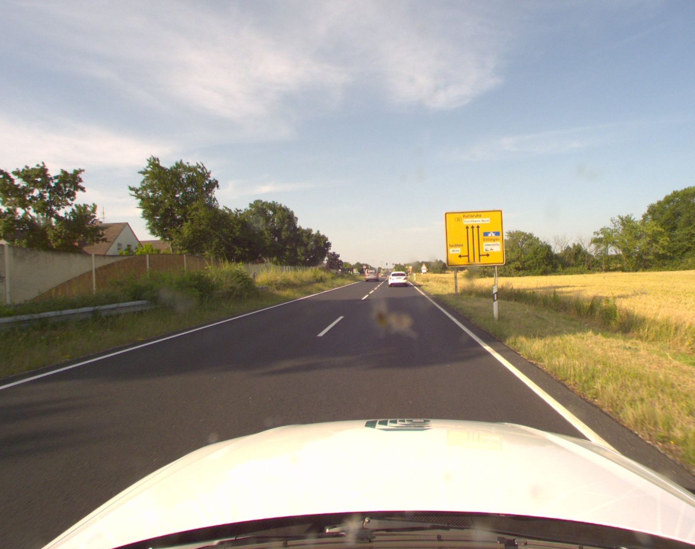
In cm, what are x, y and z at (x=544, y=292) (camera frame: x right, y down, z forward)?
(928, 86, 1775)

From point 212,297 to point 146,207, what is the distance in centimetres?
3900

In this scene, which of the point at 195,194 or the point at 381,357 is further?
the point at 195,194

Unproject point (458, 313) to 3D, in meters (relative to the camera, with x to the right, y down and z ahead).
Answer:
(3.83, 1.32, 13.23)

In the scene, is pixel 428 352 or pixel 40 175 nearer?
pixel 428 352

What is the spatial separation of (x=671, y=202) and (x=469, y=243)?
7355 cm

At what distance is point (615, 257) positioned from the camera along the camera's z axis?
66538 mm

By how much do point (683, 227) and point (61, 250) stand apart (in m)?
90.5

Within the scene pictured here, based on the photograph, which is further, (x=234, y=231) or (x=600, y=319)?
(x=234, y=231)

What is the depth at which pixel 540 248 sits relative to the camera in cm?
6001

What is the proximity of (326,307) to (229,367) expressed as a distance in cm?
1053

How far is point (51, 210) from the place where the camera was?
97.5 feet

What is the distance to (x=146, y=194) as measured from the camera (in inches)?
2056

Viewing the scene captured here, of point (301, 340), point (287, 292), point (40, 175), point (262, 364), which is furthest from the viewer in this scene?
point (40, 175)

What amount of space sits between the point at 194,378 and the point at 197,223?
48.2m

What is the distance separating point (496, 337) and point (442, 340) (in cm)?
135

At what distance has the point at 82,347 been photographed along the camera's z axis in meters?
9.10

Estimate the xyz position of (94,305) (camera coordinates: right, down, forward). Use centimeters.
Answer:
(-657, 79, 1137)

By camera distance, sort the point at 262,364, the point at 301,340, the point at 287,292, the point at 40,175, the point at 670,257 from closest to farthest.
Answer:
the point at 262,364 < the point at 301,340 < the point at 287,292 < the point at 40,175 < the point at 670,257

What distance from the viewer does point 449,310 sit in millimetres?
14624

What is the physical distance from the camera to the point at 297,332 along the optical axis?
10.3 metres

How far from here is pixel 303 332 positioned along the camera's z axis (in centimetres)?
1032

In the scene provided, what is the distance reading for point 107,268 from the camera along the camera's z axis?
30621mm
